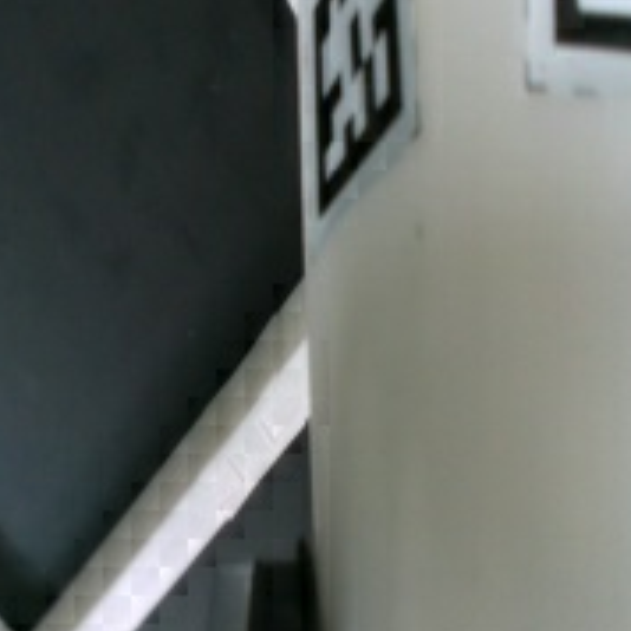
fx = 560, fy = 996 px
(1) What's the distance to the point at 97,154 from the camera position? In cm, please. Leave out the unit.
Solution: 25.1
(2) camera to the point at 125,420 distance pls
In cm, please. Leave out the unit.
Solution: 29.5
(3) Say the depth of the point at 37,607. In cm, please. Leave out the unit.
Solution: 32.8
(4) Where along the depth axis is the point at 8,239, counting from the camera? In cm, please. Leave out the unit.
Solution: 25.9
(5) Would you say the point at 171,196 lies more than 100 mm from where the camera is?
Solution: yes
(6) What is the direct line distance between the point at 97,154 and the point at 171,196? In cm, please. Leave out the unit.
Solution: 3.4
